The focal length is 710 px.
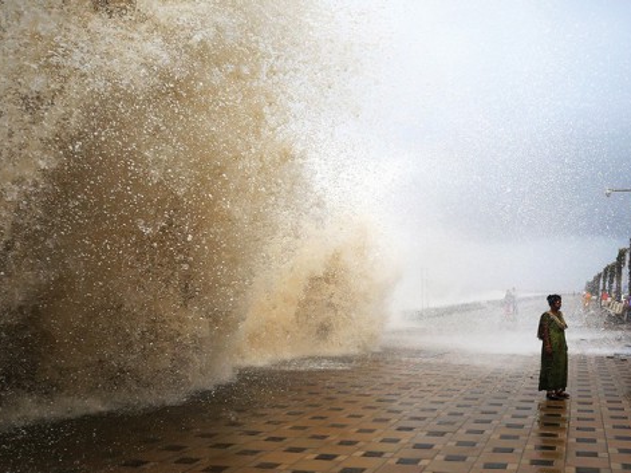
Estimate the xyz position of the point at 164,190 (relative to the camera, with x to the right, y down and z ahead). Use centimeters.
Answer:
(-214, -64, 1011)

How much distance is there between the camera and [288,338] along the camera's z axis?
16866 mm

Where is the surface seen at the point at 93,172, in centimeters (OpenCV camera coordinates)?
(-293, -85, 948)

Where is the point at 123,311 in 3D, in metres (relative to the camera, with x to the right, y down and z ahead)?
(-2.59, 1.02, 9.71)

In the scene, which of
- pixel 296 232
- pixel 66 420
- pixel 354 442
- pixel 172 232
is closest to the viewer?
pixel 354 442

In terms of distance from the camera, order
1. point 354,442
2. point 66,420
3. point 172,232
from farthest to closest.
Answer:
point 172,232
point 66,420
point 354,442

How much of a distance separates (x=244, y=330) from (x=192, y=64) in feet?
21.3

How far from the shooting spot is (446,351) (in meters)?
17.1

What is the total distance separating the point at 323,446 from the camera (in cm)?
672

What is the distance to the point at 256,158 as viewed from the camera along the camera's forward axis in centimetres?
1163

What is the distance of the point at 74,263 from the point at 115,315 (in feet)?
2.94

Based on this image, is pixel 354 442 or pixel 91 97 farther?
pixel 91 97

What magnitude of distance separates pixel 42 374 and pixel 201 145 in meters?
3.83

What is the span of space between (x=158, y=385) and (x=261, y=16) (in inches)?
242

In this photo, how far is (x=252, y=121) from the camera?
1154 centimetres

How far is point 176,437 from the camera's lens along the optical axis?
7.18 meters

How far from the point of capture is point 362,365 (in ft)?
45.8

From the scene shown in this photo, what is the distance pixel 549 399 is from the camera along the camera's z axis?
9.37m

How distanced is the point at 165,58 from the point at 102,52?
86 cm

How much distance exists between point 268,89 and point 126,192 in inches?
130

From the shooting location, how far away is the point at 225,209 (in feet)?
35.6

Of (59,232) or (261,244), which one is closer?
(59,232)

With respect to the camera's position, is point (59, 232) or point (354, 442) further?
point (59, 232)
